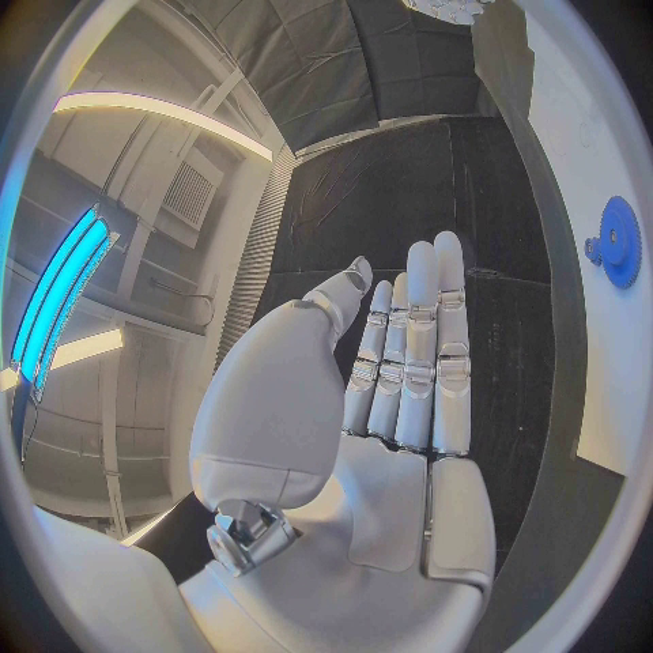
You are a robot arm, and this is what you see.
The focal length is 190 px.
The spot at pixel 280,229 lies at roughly 42.3 inches from the camera.
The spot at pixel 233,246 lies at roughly 53.1 inches from the camera.
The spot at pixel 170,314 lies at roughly 46.0 inches from the camera.
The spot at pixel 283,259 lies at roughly 39.4 inches from the camera.
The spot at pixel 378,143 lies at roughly 32.8 inches from the camera.
